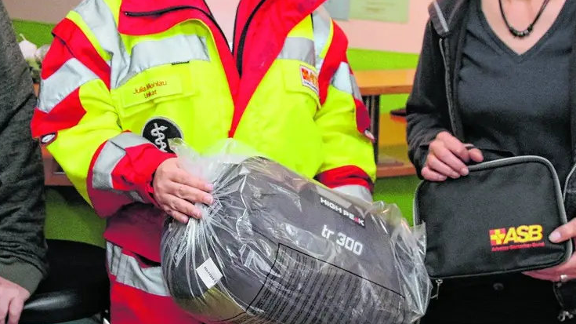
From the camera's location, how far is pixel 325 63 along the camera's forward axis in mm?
1788

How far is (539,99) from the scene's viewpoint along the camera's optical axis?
174 cm

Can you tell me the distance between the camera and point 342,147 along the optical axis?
179 centimetres

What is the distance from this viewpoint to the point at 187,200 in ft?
5.08

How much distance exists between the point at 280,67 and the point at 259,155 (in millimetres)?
182

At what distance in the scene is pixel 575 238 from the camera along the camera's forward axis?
1.73m

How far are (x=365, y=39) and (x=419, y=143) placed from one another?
6.66ft

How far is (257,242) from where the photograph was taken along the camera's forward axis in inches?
59.5

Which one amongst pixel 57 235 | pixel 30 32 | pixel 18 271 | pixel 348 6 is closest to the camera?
pixel 18 271

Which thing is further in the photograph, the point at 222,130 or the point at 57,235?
the point at 57,235

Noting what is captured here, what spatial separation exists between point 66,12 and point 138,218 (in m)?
3.49

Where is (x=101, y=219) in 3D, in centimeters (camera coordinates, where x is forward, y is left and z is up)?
(224, 40, -13)

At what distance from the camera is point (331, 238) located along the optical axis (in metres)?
1.55

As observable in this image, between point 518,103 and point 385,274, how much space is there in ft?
1.27

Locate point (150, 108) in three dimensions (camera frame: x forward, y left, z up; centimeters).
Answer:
(166, 22, 8)

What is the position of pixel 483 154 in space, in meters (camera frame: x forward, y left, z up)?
(1.81, -0.33, 0.01)

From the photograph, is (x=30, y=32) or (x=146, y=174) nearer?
(x=146, y=174)

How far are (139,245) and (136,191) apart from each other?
0.42 feet

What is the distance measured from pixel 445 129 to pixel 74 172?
2.24ft

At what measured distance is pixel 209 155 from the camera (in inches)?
62.2

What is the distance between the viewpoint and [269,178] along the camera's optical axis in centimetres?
155

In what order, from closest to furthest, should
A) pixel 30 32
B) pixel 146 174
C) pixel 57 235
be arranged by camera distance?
pixel 146 174 → pixel 57 235 → pixel 30 32

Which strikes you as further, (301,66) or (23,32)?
(23,32)
